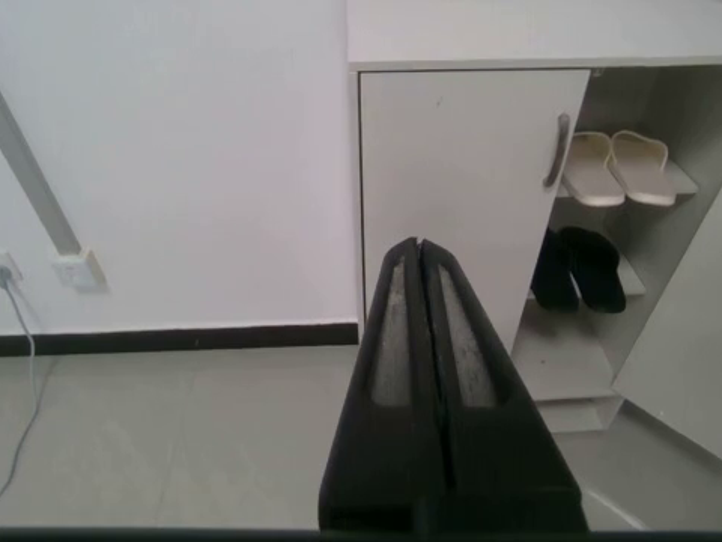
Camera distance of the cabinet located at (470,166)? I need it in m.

0.575 metres

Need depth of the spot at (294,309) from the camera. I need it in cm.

113.0 centimetres

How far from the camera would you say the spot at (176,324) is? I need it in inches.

45.2 inches

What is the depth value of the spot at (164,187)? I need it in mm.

911 millimetres

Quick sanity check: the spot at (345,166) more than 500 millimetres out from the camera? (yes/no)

yes

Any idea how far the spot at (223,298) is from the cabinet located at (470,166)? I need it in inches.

27.7 inches

